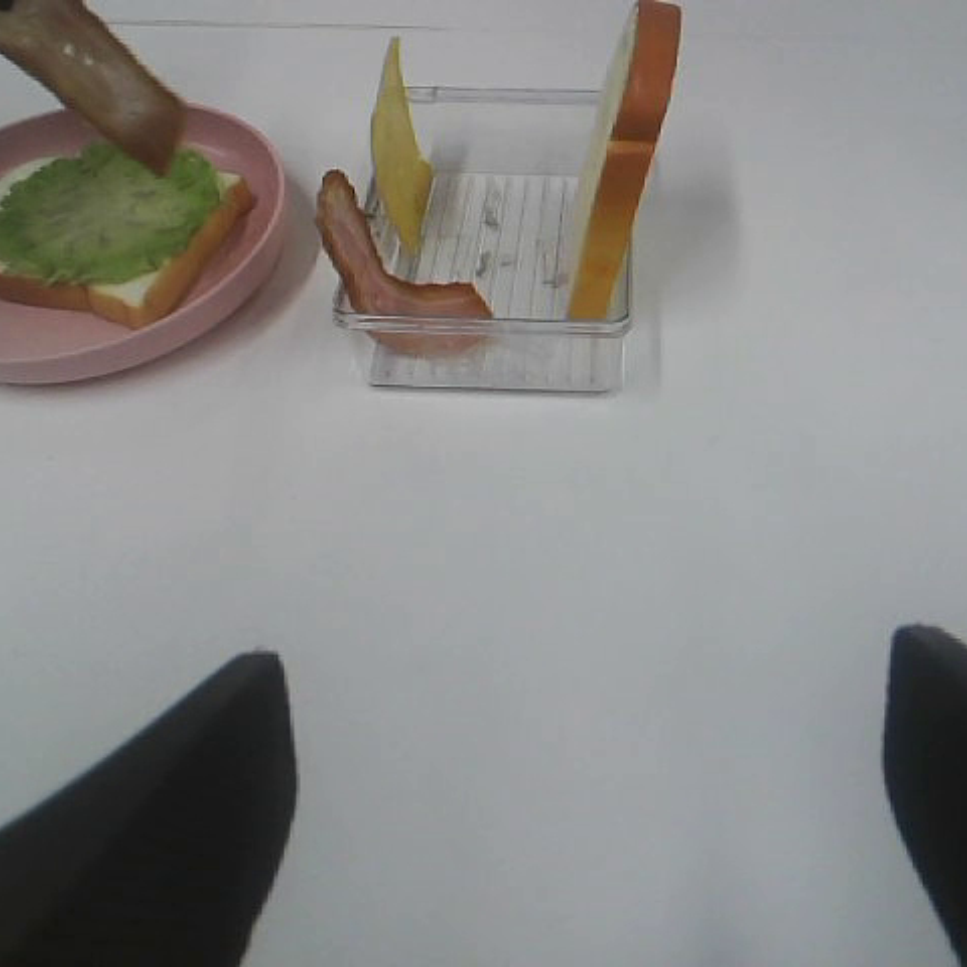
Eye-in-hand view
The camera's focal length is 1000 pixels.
Relative to the hand, does the smooth bacon strip @ (375, 291) fall on the left or right?
(1) left
(2) right
-> 1
The toy bread slice @ (635, 95): how far in front of the fingers, along the direction the hand points?
(1) 332 millimeters
(2) 647 millimeters
(3) 1262 millimeters
(4) 2460 millimeters
-> 1
How far forward along the approach axis does the smooth bacon strip @ (375, 291) sit relative to the gripper's fingertips?
(1) 130 millimeters
(2) 345 millimeters
(3) 80 millimeters
(4) 212 millimeters
-> 2
Operator check: the toy bread slice @ (635, 95) left or right of TCP?
(1) left
(2) right
-> 2
